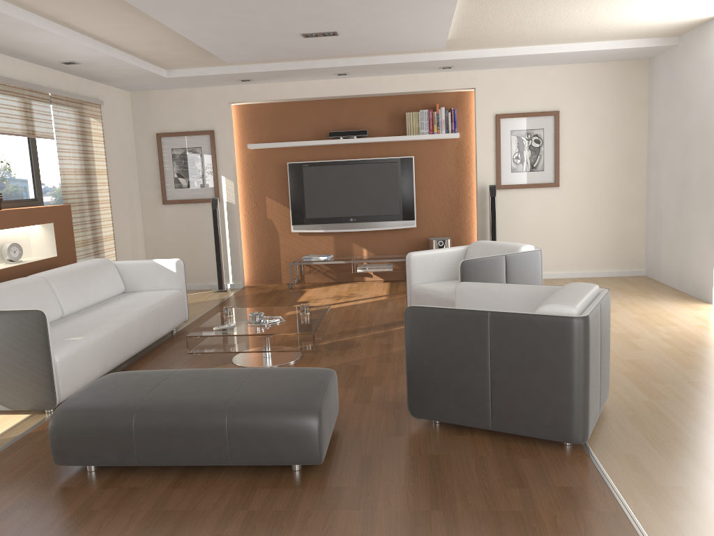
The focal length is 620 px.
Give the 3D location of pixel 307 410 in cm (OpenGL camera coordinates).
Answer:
(-22, -64, -277)

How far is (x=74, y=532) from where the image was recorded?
8.01 feet

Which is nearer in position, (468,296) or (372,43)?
(468,296)

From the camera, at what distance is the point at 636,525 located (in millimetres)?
2306

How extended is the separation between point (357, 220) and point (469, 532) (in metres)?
5.74

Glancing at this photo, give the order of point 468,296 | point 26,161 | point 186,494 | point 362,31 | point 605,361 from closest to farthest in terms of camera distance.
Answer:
point 186,494, point 605,361, point 468,296, point 362,31, point 26,161

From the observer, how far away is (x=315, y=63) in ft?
21.8

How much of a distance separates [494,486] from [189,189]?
20.0 ft

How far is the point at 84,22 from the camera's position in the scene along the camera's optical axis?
471cm

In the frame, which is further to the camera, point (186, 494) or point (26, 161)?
point (26, 161)

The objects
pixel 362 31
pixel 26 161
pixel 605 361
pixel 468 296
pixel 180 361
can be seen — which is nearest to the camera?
pixel 605 361

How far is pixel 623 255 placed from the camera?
24.4 ft

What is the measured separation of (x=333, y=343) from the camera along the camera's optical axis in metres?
5.06

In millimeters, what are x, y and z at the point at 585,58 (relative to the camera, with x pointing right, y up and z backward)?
(2523, 2315, -6831)

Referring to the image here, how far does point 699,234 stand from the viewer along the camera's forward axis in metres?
6.01

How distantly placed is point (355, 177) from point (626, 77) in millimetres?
3357

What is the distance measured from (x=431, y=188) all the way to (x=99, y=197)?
12.8 feet

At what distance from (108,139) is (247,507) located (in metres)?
5.67

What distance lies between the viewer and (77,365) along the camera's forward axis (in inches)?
154

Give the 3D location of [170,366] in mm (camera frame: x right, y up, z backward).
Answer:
(-1393, -737, -4618)

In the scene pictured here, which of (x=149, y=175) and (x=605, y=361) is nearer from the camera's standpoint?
(x=605, y=361)

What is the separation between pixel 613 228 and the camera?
24.3ft

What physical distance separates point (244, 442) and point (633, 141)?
6.25 meters
